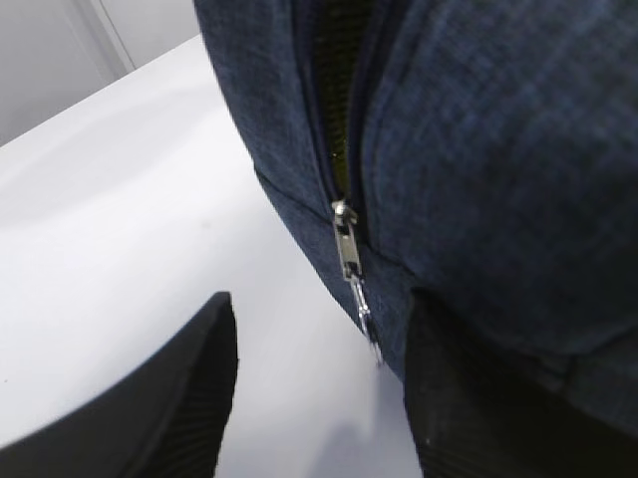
Going by depth from the camera, is point (267, 434) the nearer one relative to point (16, 424)?
Yes
How far back from the lens is point (287, 356)? In centimeters, please. Just the number.
23.0
From the camera, how far is point (337, 358)? In centimeters, please. Just the number.
22.1
Is it the case that point (406, 436) lies farther from the camera than point (261, 345)?
No
Depth estimate for point (194, 86), please. In centimeters, please. Just the number.
53.1
